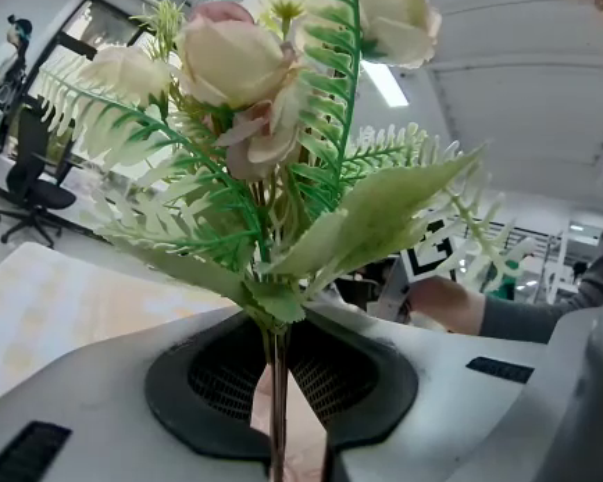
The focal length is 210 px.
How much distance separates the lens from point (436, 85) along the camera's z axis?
5.109 feet

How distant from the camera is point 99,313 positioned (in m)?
0.25

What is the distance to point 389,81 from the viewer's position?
1459 mm

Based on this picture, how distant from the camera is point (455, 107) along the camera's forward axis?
1.77 meters

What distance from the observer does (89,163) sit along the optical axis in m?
1.55

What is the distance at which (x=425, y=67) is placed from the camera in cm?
132.1

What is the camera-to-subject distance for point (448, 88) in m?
1.57

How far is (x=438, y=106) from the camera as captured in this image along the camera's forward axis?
1.72 metres
